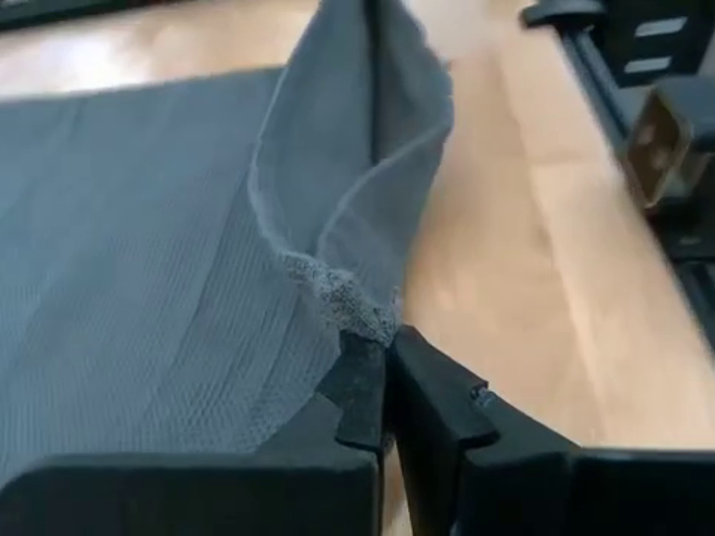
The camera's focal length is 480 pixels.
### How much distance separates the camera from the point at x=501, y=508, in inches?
1.9

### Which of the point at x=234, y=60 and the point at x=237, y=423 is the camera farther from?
point at x=234, y=60

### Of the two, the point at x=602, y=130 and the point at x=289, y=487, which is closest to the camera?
point at x=289, y=487

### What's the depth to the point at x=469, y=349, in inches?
7.8

